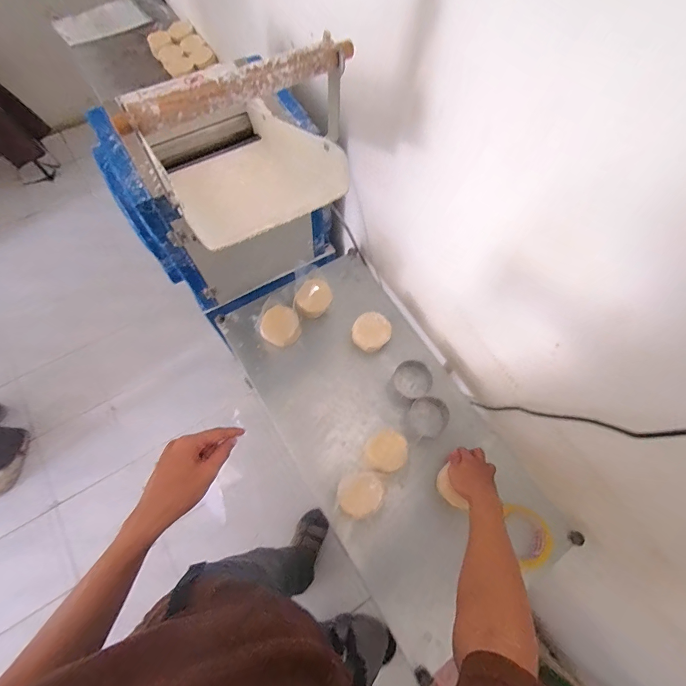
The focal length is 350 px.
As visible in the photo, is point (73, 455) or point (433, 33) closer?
point (433, 33)

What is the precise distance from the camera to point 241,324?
2.684 feet

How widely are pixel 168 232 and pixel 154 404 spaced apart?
3.562 ft

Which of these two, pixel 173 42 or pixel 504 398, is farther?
pixel 173 42

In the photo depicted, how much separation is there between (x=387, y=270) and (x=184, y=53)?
1.08 m

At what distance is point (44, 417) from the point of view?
62.52 inches

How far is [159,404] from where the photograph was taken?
4.982 ft

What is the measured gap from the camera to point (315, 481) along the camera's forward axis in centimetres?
71.0

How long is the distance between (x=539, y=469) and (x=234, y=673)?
64.2 cm

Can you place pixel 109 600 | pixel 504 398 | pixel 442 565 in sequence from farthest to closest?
pixel 504 398, pixel 442 565, pixel 109 600

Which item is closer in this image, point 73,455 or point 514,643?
point 514,643

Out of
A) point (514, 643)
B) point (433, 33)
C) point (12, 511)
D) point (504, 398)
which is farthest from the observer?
point (12, 511)

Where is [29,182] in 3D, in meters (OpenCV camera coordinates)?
(-1.778, -0.912, 2.009)

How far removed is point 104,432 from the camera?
1.45m

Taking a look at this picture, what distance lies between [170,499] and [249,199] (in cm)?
46.6

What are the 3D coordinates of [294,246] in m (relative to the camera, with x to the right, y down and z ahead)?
(-0.125, -0.247, 0.909)

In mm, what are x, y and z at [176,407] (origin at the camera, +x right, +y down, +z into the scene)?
(-713, 278, 1521)

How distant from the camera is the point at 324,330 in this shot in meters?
0.83

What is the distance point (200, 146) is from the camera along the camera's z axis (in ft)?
2.53

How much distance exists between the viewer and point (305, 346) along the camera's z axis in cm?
81.8

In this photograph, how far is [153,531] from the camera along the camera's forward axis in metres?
0.40

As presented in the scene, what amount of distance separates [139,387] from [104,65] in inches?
46.42
